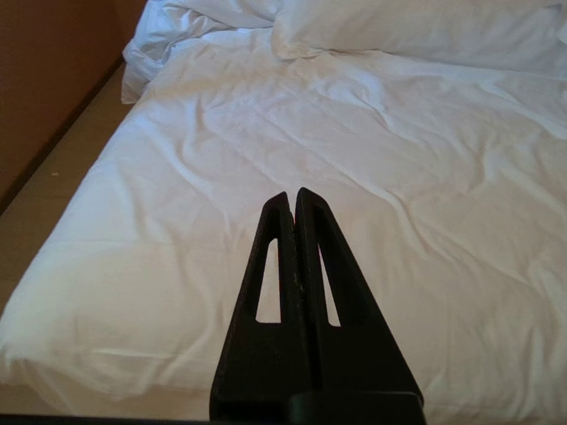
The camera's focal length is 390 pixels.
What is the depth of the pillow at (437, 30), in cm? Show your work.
Actual size: about 63.9 cm
Opposite edges: (276, 20), (557, 38)
Size in the image = sqrt((557 - 276)^2 + (38 - 20)^2) = 282 px
Depth = focal length * actual size / size in the image = 390 * 63.9 / 282 = 88.4 cm
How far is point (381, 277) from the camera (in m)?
0.487
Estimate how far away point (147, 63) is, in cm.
121.2
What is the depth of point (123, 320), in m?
0.476
